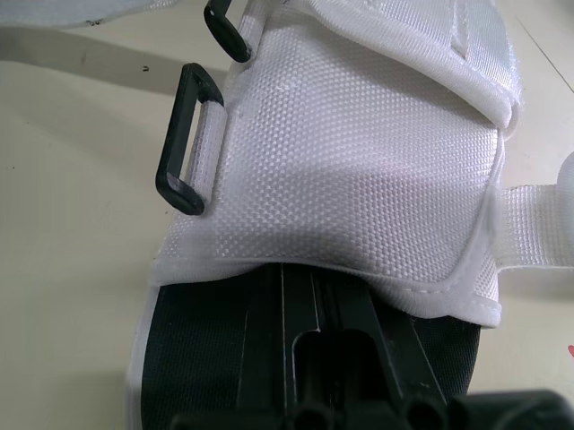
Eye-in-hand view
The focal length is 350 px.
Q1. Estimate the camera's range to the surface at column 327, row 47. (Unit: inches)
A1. 3.4

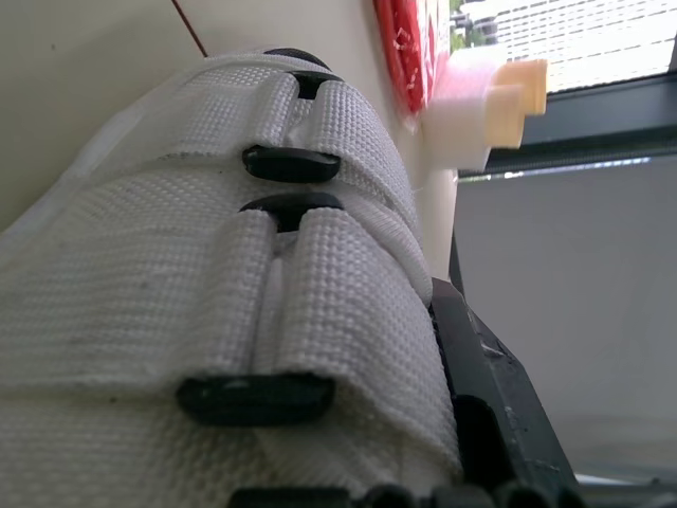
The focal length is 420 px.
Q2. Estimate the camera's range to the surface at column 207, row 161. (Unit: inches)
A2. 2.7

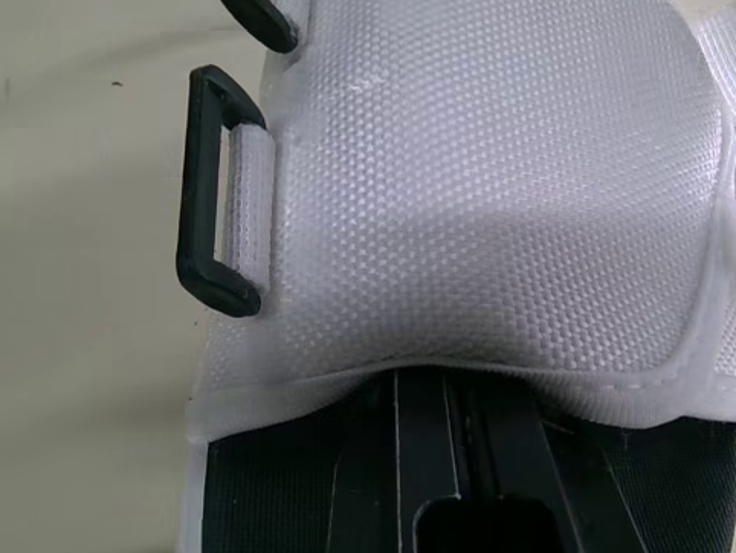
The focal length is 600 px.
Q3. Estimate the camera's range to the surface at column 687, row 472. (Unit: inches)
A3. 3.6

